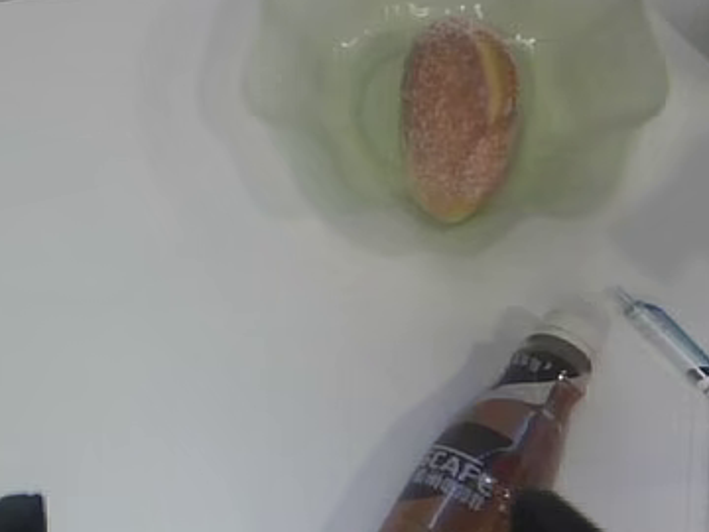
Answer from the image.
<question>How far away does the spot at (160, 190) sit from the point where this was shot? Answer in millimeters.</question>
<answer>552</answer>
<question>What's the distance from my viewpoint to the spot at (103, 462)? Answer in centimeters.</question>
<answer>49.3</answer>
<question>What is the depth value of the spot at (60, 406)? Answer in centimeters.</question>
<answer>50.3</answer>
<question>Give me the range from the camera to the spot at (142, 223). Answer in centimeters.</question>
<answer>54.4</answer>
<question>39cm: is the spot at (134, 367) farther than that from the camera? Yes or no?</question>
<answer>Yes.</answer>
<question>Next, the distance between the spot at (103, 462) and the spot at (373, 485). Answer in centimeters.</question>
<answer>14.1</answer>
